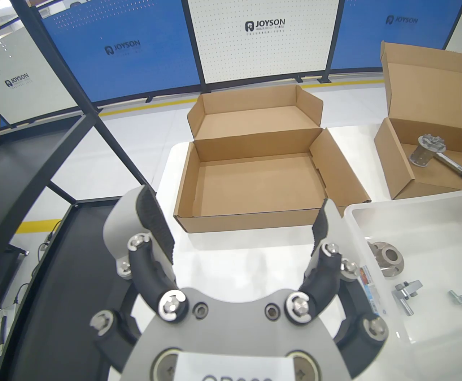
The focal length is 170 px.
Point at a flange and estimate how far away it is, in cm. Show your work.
Location: (388, 257)
Endpoints: (381, 241), (397, 274)
Size in the image = √((397 − 381)² + (274 − 241)²) = 37 px
Actual size ≈ 5.5 cm
Distance = focal length × actual size / size in the image = 170 × 5.5 / 37 = 25.3 cm
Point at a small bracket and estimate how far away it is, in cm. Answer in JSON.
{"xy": [406, 292], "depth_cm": 23.2}
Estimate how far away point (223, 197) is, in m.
0.38
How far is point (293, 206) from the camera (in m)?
0.35
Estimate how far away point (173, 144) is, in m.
1.46
